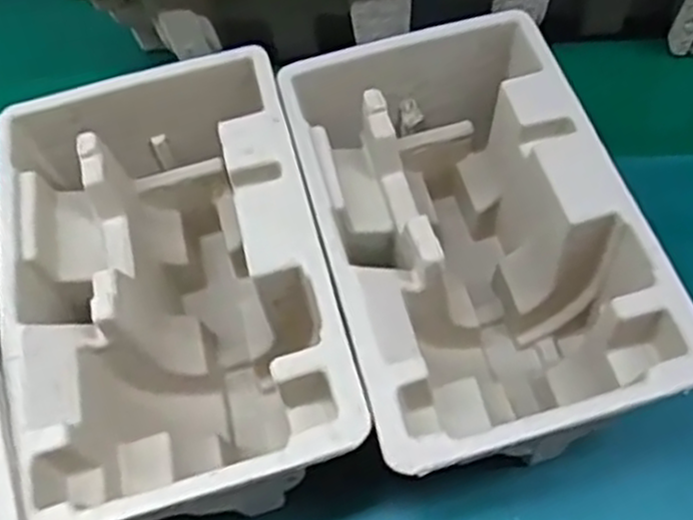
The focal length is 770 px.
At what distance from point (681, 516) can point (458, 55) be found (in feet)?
0.89

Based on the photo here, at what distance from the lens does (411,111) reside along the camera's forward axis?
1.481ft

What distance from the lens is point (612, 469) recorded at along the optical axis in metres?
0.40

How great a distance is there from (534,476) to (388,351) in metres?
0.12

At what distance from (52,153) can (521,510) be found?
1.013ft

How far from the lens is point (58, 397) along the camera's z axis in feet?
1.11

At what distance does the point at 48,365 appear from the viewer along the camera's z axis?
13.58 inches

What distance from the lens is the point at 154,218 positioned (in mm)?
445

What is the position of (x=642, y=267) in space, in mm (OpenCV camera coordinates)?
(133, 3, 337)

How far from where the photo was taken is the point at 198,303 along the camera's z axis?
46.2 cm

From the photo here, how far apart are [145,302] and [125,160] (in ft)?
0.31

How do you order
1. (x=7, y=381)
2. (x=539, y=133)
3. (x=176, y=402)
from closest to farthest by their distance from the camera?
(x=7, y=381) < (x=539, y=133) < (x=176, y=402)

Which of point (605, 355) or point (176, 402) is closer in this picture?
point (605, 355)

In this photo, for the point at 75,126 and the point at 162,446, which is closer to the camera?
the point at 162,446

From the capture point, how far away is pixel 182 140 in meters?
0.45

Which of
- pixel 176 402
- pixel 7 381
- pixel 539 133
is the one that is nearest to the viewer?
pixel 7 381

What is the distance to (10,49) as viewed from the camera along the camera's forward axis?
1.64m

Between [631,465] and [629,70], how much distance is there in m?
0.30

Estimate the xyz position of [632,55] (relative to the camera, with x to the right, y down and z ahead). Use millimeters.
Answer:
(215, -154, 555)

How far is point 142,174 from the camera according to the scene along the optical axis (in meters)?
0.46

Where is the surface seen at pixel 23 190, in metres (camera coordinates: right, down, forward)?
(-0.158, -0.035, 0.389)

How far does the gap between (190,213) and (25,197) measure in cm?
9.9
